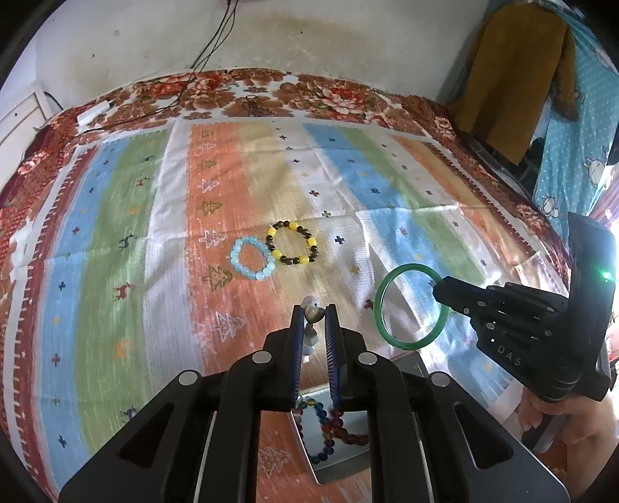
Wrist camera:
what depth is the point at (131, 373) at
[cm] 18.1
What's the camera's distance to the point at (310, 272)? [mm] 329
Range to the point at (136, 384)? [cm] 17.6
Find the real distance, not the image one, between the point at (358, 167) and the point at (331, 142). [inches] 4.9
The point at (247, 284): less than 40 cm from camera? yes
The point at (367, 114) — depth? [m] 0.798
